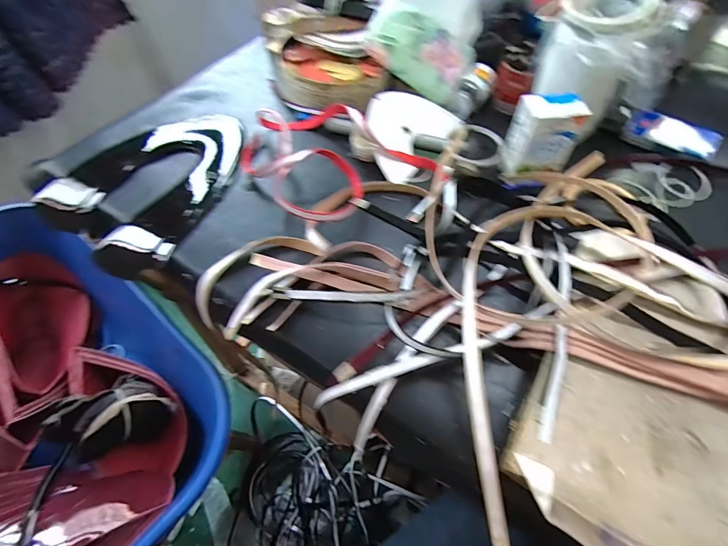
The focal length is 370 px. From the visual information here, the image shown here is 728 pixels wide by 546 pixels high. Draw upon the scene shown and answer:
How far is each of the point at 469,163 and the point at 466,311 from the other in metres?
0.228

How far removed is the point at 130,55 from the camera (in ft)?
3.863

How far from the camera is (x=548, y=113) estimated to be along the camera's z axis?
42.9cm

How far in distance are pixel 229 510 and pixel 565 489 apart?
86.6 centimetres

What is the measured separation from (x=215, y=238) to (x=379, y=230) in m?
0.203

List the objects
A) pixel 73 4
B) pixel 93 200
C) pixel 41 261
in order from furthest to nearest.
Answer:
pixel 73 4, pixel 41 261, pixel 93 200

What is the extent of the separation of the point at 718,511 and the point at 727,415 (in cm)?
8.2

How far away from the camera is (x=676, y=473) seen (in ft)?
0.987

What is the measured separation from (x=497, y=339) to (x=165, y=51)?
139.2cm

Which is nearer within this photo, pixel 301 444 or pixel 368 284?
pixel 368 284

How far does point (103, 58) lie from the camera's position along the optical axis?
43.83 inches

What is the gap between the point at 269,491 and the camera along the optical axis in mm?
902

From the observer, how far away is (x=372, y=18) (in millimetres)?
526

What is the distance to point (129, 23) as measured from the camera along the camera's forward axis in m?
1.147

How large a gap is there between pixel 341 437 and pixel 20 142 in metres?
1.167

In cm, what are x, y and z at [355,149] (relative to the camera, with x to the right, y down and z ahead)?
(-1.2, -17.5, 52.6)

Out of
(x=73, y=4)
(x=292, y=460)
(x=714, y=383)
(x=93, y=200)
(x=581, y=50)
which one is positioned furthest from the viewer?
(x=73, y=4)

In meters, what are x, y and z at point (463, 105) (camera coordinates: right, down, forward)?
(0.151, -0.253, 0.566)

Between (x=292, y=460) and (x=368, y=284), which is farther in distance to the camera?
(x=292, y=460)

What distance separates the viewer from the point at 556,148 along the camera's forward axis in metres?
0.470

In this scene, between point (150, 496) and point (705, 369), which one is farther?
point (150, 496)

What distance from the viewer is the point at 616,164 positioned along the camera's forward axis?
1.808 ft

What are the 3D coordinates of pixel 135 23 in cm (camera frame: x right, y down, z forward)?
(-70.0, -76.8, 114.7)
